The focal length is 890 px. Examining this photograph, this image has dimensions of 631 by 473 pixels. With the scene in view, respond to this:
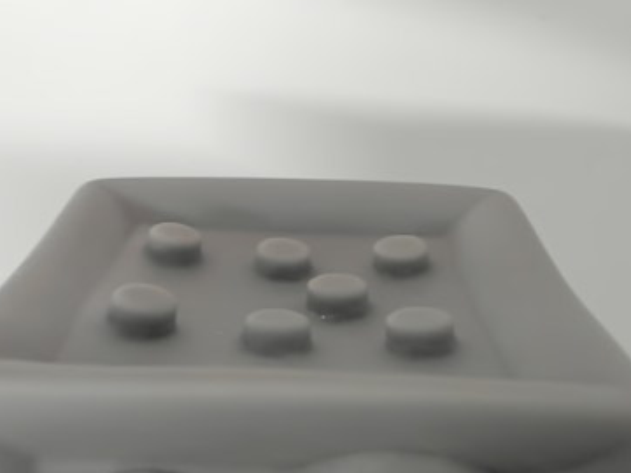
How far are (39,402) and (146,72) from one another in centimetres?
11.0

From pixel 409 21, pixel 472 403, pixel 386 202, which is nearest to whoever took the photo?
pixel 472 403

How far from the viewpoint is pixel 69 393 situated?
0.068m

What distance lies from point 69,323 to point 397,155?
10.4 centimetres

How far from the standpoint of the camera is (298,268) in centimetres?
9.1

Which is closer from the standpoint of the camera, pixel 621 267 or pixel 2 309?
pixel 2 309

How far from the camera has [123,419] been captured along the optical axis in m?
0.068

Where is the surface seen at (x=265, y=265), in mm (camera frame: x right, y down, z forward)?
(-5, 3, 91)

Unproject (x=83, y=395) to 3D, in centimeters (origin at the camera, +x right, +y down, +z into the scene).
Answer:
(-1.8, 1.2, 6.8)

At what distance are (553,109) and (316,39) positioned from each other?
48 millimetres

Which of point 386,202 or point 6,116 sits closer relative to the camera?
point 386,202

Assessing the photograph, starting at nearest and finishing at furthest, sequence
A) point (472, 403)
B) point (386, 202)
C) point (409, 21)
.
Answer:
point (472, 403)
point (386, 202)
point (409, 21)

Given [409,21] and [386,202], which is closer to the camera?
[386,202]

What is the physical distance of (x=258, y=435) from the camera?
6.9cm

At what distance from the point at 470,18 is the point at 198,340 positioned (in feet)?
0.353

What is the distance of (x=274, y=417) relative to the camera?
0.224ft

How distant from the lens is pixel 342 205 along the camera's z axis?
0.106 meters

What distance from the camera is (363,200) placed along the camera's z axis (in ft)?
0.352

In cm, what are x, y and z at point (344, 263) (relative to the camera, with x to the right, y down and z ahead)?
(0.3, 0.3, 9.6)

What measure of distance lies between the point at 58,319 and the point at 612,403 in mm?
47

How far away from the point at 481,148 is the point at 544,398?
10.9 centimetres

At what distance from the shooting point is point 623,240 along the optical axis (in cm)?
17.9

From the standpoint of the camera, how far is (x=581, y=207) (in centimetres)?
17.7
